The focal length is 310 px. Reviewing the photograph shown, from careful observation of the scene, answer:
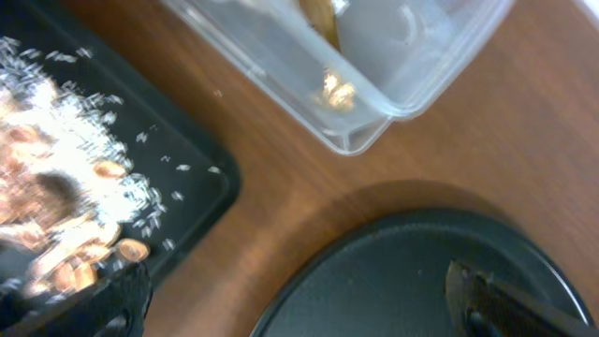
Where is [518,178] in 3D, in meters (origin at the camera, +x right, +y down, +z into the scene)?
(0.231, 0.010, 0.318)

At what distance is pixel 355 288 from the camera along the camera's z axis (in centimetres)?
25.6

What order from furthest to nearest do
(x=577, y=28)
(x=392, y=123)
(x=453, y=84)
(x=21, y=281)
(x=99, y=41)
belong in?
(x=577, y=28) → (x=453, y=84) → (x=392, y=123) → (x=99, y=41) → (x=21, y=281)

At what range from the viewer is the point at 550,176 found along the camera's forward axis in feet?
1.080

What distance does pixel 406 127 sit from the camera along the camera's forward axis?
11.52 inches

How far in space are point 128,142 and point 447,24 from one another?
0.328 m

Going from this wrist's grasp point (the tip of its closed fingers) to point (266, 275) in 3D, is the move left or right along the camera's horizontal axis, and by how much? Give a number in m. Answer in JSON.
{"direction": "left", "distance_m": 0.026}

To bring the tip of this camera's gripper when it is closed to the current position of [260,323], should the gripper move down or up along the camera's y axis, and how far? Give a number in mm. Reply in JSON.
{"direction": "down", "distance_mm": 84}

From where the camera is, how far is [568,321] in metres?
0.058

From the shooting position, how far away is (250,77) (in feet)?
0.852

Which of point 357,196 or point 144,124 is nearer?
point 144,124

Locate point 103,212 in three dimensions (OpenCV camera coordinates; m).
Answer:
(-0.142, 0.031, 0.217)

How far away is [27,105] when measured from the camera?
213mm

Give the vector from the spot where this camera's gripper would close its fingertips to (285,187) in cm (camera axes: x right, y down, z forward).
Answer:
(-1.1, -1.8, 16.1)

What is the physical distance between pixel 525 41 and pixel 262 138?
32.8 centimetres

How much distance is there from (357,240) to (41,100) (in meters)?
0.263

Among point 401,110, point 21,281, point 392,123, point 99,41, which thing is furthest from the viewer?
point 392,123

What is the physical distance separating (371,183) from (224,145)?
133 millimetres

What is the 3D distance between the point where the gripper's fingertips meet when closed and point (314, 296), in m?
0.167

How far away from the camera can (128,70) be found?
0.750 feet

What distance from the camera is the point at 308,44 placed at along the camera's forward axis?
175mm

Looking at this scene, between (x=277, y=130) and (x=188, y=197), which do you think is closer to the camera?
(x=188, y=197)

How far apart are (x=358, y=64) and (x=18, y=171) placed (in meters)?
0.279

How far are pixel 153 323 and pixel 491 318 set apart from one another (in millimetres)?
226

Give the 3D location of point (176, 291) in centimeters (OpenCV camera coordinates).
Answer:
(-9.3, 9.2, 22.7)

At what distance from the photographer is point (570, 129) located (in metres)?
0.345

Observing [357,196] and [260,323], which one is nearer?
[260,323]
